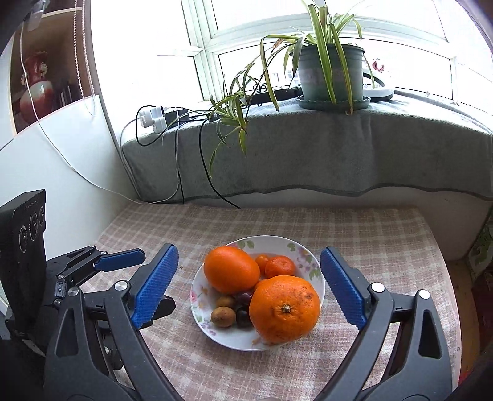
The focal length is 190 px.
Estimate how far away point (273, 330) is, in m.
0.14
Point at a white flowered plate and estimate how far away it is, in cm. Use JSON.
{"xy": [233, 337], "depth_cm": 17.6}
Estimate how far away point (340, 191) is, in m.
0.31
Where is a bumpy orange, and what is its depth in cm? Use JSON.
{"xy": [285, 305], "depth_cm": 14.8}
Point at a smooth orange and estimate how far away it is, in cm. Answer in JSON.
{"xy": [278, 265], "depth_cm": 23.5}
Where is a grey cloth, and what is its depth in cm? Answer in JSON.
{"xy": [406, 141], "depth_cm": 24.2}
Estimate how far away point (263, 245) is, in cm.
29.1
